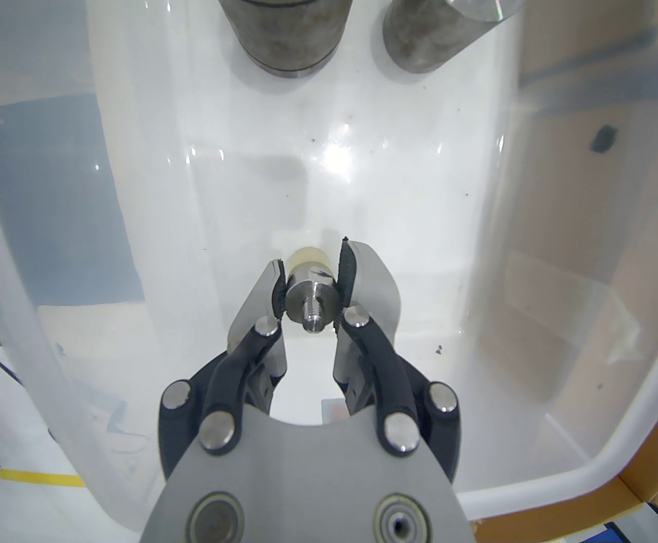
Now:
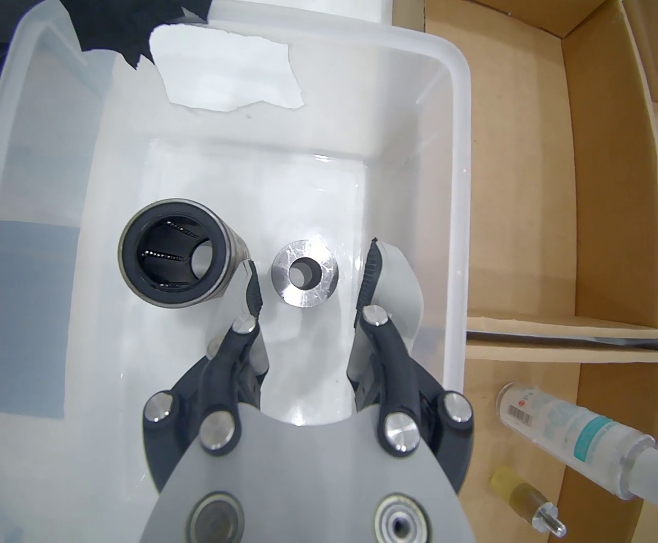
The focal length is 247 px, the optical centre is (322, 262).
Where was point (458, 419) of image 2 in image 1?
on the gripper
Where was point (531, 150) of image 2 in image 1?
out of view
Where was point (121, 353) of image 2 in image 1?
[186, 176]
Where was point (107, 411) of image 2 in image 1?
[187, 252]
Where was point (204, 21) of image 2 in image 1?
out of view
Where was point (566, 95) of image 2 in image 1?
out of view
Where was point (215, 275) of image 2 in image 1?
moved
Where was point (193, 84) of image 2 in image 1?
out of view
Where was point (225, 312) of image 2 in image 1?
moved
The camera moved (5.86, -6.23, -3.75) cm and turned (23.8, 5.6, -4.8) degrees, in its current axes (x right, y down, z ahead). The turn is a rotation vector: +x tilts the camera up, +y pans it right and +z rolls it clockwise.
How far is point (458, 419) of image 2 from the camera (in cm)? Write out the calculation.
In image 1: it moves with the camera, so can't triangulate
Depth: about 6.5 cm
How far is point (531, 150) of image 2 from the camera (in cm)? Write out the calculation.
In image 1: out of view, so can't triangulate
Depth: about 21.9 cm
